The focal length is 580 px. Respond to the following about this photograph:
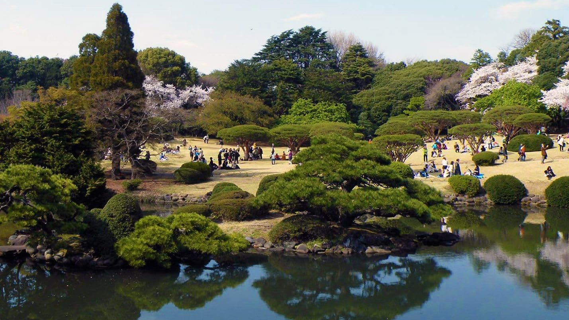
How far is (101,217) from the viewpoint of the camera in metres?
15.3

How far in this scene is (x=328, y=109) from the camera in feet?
181

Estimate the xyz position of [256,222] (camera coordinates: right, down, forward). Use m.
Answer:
(-1.00, 2.22, 20.43)

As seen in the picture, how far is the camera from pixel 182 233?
14.9 m

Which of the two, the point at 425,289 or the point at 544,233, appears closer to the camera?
the point at 425,289

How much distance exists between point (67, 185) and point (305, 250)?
6.89m

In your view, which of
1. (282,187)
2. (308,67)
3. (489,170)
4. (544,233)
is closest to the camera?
(282,187)

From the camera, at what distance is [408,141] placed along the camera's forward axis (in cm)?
3365

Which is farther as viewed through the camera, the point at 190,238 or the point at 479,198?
the point at 479,198

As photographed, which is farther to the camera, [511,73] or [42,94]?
[511,73]

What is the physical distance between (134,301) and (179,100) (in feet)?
165

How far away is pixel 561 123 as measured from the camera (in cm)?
5260

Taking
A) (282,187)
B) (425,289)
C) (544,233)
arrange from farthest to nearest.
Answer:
(544,233) > (282,187) > (425,289)

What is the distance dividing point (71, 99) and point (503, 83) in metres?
42.7

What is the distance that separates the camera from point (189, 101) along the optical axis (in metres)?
63.2

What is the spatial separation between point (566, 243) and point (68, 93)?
26.4 meters

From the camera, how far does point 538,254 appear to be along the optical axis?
55.2ft

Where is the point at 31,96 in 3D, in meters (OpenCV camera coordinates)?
(-25.85, -6.52, 58.98)

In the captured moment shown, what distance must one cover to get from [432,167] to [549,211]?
406 inches

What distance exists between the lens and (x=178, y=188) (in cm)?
3067

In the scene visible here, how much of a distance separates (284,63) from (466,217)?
131 ft

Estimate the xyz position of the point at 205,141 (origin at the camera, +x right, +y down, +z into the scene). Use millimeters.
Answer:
(-7523, -1727, 55129)

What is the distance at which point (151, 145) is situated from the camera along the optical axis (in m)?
33.2
